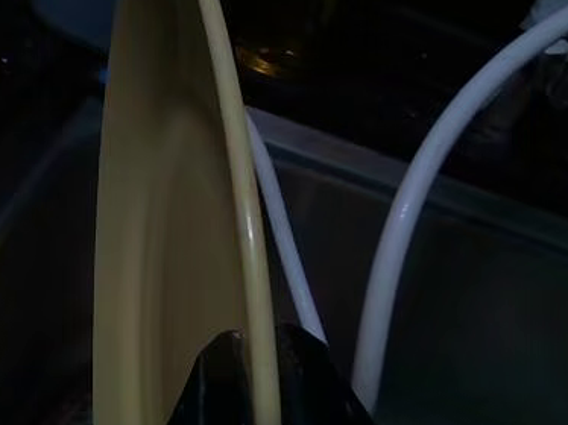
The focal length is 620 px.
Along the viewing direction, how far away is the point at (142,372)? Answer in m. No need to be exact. 0.20m
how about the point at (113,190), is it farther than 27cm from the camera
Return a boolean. false
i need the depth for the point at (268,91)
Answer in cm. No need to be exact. 38cm
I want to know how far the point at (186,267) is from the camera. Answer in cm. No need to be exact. 17cm
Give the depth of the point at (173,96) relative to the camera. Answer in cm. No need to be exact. 18cm
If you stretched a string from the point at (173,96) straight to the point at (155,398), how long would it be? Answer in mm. 98mm
